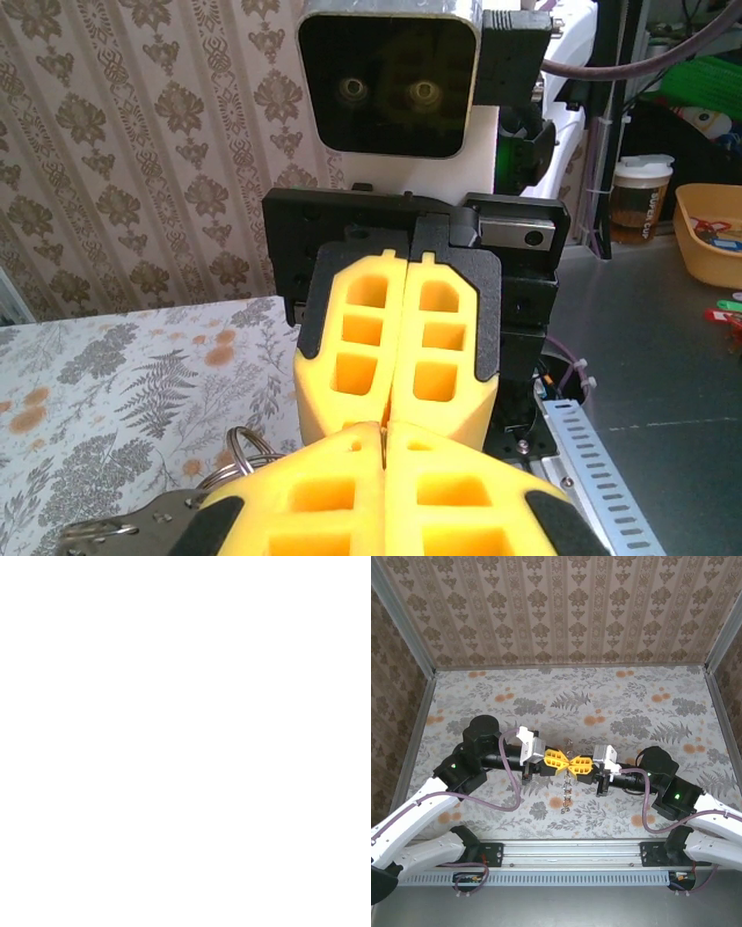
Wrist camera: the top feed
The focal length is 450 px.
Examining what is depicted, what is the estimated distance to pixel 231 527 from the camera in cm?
5.8

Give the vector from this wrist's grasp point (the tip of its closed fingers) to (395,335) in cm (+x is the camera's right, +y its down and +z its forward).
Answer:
(0.3, -2.0, 2.1)

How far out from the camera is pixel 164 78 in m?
0.613

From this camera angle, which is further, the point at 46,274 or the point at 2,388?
the point at 46,274

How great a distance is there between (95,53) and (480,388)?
2.314ft

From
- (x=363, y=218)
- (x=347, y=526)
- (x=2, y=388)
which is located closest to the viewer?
(x=347, y=526)

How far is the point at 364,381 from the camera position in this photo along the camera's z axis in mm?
114

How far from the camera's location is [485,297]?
0.395ft

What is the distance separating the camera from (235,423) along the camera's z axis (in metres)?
0.527

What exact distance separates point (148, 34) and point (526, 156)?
22.28 inches

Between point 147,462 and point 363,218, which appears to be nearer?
point 363,218

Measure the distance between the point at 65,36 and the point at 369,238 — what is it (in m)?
0.669

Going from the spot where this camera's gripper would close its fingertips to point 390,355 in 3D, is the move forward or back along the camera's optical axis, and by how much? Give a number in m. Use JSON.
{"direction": "forward", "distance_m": 0.017}

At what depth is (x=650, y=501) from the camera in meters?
0.407

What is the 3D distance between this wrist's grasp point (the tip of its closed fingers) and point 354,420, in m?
0.011

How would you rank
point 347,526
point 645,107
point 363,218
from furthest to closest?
point 645,107 → point 363,218 → point 347,526

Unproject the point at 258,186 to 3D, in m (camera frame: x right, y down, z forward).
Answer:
(-0.181, -0.144, 0.706)

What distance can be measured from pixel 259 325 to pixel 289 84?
13.74 inches

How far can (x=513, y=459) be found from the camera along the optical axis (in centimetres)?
45.0

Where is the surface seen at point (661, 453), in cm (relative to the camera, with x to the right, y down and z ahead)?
(28.5, 17.4, 44.4)

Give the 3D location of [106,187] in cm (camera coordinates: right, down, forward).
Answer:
(-41.6, -14.0, 69.2)

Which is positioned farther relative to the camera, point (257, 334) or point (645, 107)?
point (645, 107)

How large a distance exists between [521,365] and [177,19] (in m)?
0.629

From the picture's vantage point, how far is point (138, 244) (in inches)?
29.45

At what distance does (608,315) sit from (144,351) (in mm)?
661

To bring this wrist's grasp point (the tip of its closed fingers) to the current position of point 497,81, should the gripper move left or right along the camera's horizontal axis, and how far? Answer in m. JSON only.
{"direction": "right", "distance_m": 0.031}

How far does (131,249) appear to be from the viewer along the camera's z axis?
75.3 centimetres
